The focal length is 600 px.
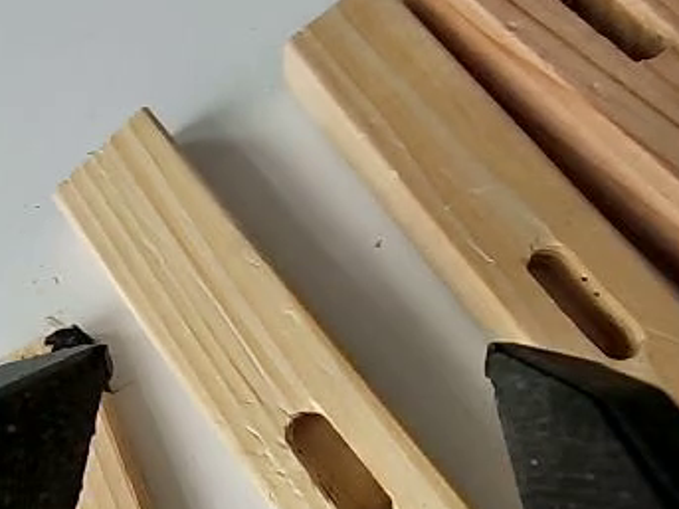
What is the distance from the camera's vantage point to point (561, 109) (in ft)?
0.535

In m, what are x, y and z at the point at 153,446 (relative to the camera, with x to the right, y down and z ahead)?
(-0.049, 0.051, 0.151)

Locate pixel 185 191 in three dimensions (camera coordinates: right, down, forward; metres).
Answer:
(-0.041, -0.017, 0.158)

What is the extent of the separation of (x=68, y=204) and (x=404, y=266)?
3.70 inches

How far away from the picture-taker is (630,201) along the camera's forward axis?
0.522 feet

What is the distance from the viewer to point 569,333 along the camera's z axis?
140 millimetres

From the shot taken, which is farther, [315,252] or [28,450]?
[315,252]

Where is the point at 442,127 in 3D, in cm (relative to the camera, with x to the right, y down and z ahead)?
(2.6, -3.2, 16.3)

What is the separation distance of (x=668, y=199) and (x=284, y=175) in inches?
3.91

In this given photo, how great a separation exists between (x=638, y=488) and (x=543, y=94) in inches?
4.88

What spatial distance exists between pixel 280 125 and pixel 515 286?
90 mm

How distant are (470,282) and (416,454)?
0.146 feet

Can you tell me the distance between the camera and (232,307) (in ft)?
0.477

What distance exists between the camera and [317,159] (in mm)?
187

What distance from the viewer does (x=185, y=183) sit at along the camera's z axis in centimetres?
15.9

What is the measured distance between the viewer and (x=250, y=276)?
0.487 ft

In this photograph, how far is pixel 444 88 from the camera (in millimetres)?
168

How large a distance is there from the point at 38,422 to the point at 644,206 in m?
0.143

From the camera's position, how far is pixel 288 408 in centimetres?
13.6

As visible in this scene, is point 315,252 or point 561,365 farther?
point 315,252

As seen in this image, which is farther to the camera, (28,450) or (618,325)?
(618,325)
